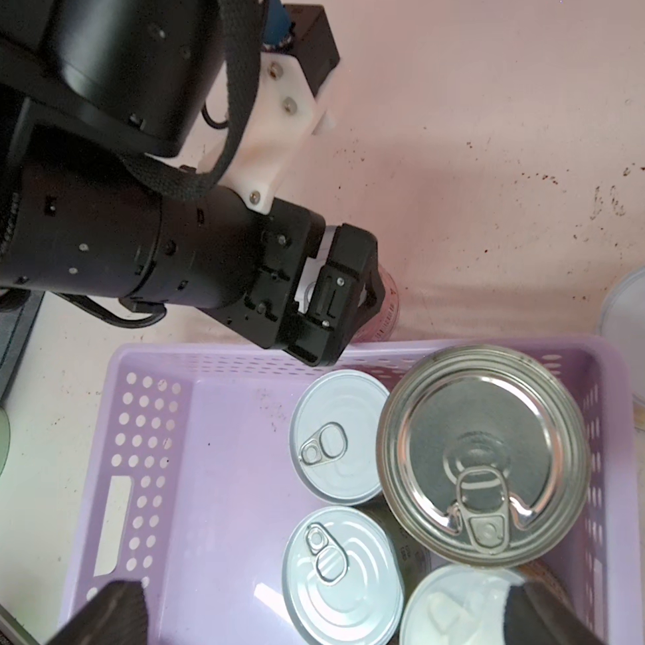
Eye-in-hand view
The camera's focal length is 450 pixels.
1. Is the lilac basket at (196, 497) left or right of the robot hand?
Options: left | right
left
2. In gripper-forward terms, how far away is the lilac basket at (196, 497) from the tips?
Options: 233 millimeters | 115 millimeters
233 millimeters
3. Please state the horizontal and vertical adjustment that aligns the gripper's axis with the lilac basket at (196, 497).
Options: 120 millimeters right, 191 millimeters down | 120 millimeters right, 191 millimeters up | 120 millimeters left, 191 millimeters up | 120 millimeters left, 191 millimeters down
120 millimeters left, 191 millimeters down
